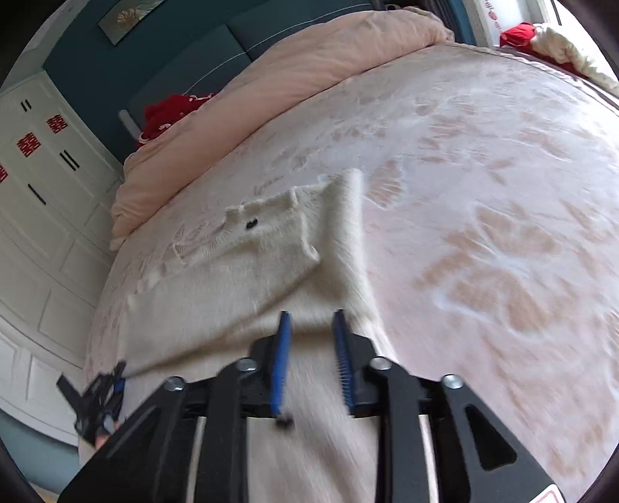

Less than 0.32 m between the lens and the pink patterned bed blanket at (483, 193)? yes
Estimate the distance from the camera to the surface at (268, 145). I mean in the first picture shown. 0.54 m
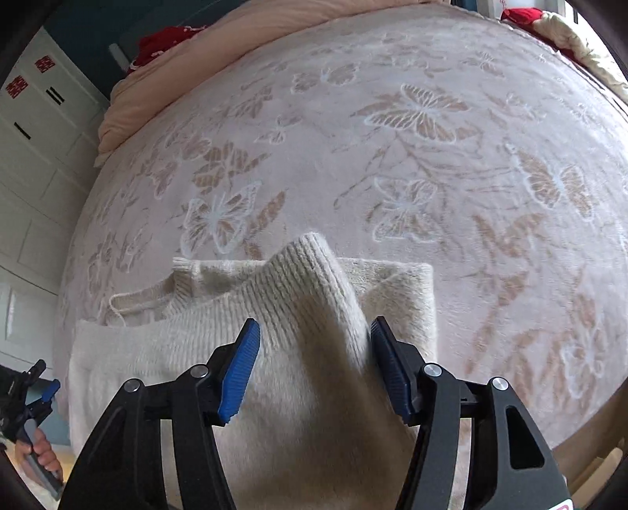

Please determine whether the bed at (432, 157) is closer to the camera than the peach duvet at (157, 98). yes
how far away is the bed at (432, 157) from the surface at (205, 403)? 0.25 m
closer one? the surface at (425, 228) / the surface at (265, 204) the surface at (425, 228)
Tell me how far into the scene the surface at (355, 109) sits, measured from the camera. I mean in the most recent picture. 0.26 m
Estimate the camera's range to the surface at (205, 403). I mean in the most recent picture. 0.06 m
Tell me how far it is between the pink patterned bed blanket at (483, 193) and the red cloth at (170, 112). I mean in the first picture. 1.28 m
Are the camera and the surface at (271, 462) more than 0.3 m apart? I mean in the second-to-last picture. no
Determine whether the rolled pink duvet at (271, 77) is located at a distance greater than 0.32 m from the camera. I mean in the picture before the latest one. yes
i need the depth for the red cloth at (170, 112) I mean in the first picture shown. 0.86 m
